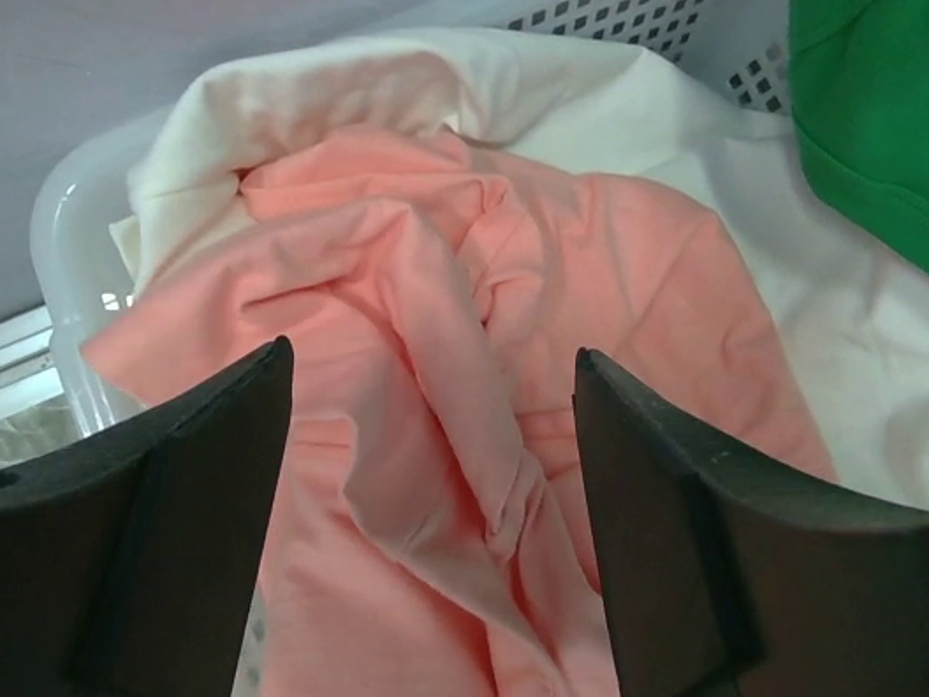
1. Does the left side of the frame lie nearer to the white cloth seen at [914, 393] than the right side does?
A) no
B) yes
A
2. Poking the green cloth seen at [910, 11] so it moves away from the image's vertical centre line: right or left side?
A) left
B) right
A
3. To get the white cloth seen at [914, 393] more centred, should the arm rotate the camera a bit left?
A) no
B) yes
A
